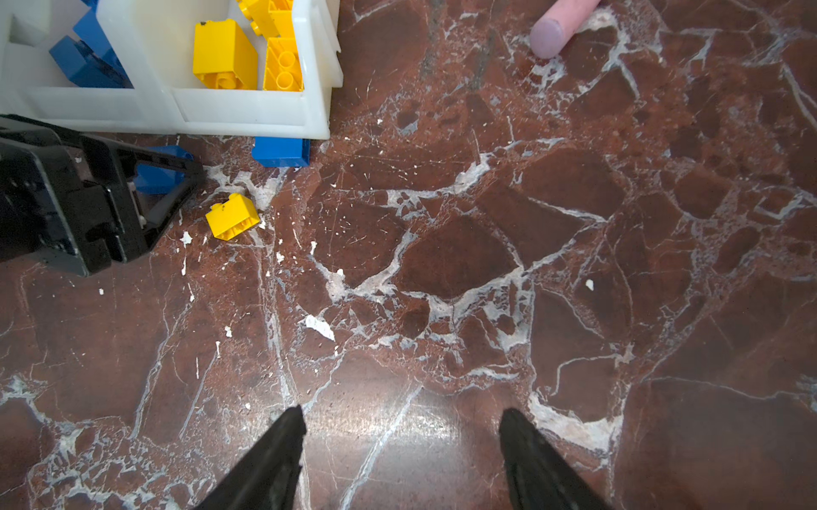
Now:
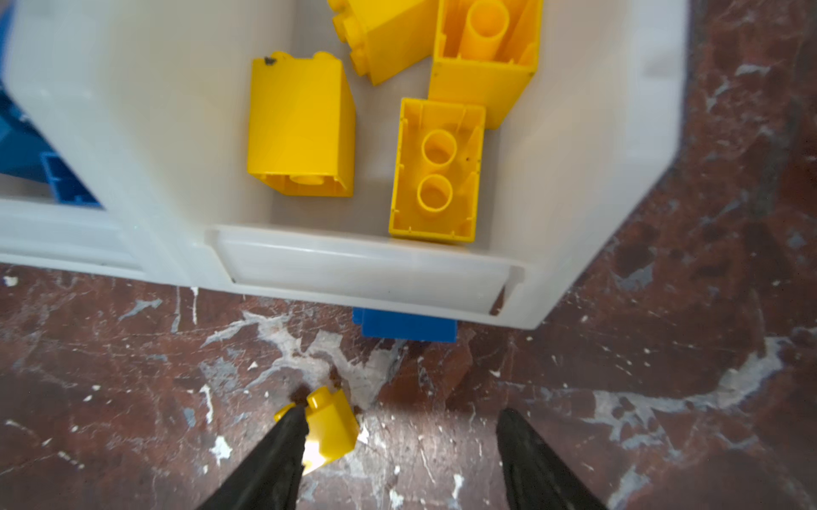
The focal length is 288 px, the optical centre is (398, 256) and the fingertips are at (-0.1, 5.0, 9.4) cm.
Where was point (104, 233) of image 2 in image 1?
[129, 99]
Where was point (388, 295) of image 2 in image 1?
[256, 121]
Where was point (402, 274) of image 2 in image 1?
[256, 105]
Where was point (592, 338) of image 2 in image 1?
[386, 162]
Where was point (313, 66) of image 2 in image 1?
[223, 24]
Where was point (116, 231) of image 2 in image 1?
[134, 96]
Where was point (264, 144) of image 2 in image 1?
[200, 59]
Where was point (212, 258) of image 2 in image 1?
[173, 104]
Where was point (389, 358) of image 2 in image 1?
[276, 182]
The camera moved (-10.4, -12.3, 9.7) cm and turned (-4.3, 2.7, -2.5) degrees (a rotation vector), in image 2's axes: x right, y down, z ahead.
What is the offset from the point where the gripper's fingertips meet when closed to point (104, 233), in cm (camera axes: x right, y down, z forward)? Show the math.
In image 1: (129, 99)
Lens distortion: small, but non-square pixels can throw off triangulation
Estimated depth: about 9.3 cm
Right of the camera = (x - centre x) * depth / focal length = (104 - 398) * 9.3 / 288 = -9.5 cm
Down from the camera = (y - centre y) * depth / focal length = (233 - 256) * 9.3 / 288 = -0.7 cm
From the fingertips = (right, down, depth) - fingertips = (-9.5, -0.7, 9.3) - (-0.1, 5.0, 9.4) = (-9.4, -5.7, -0.1) cm
Would the fingertips close on that exact spot? no
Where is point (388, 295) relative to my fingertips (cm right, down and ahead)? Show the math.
In image 1: (256, 121)
Lens distortion: small, but non-square pixels can throw off triangulation
Estimated depth: about 9.7 cm
Right of the camera = (x - centre x) * depth / focal length = (388 - 398) * 9.7 / 288 = -0.3 cm
Down from the camera = (y - centre y) * depth / focal length = (295 - 256) * 9.7 / 288 = 1.3 cm
From the fingertips = (right, down, depth) - fingertips = (-0.3, 1.3, 9.7) - (-0.1, 5.0, 9.4) = (-0.2, -3.7, 0.3) cm
Would the fingertips close on that exact spot? no
